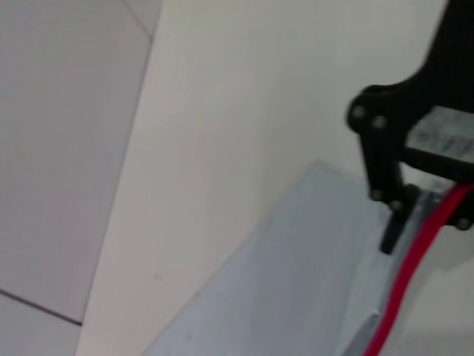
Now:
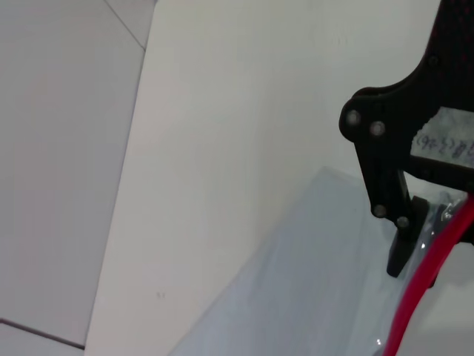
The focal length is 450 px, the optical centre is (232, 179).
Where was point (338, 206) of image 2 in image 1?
[331, 198]
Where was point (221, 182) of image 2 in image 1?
[221, 172]
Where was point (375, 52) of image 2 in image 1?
[374, 53]
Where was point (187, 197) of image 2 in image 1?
[187, 185]
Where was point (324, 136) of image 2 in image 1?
[321, 131]
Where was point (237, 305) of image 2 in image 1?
[230, 288]
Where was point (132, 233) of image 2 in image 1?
[132, 216]
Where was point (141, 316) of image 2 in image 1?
[138, 295]
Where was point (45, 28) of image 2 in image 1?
[57, 15]
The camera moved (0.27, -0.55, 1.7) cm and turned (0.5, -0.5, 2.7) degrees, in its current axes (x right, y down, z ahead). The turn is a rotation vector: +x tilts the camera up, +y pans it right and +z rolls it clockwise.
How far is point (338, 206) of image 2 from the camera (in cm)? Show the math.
Same point in image 1: (331, 198)
Lens distortion: small
Corrected for the turn = (331, 198) rotated by (-0.5, 0.5, -2.7) degrees = (336, 197)
Parallax in y = 197 - 206 = -9 px, too small to triangulate
Depth by eye ~ 33.8 cm
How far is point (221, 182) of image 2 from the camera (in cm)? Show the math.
Same point in image 1: (221, 172)
Lens distortion: small
Corrected for the turn = (221, 172) rotated by (-0.5, 0.5, -2.7) degrees = (225, 176)
Parallax in y = 176 - 182 = -6 px, too small to triangulate
Depth by eye ~ 40.4 cm
